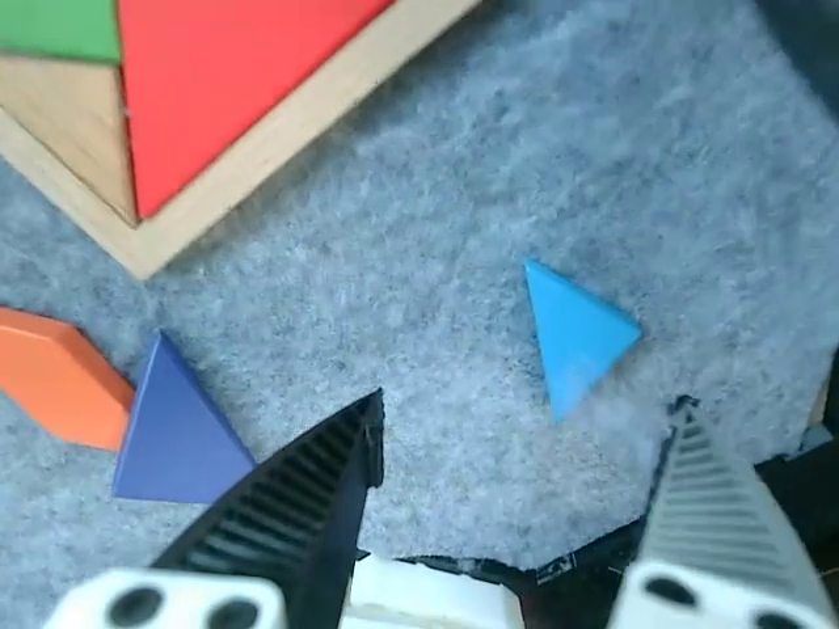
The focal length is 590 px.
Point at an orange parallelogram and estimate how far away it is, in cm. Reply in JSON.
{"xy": [53, 375], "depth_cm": 15.7}
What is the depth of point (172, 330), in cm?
16.0
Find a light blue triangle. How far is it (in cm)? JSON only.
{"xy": [576, 333], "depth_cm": 14.9}
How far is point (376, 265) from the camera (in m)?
0.147
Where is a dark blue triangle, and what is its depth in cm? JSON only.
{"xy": [177, 426], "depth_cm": 16.3}
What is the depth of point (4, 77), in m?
0.125
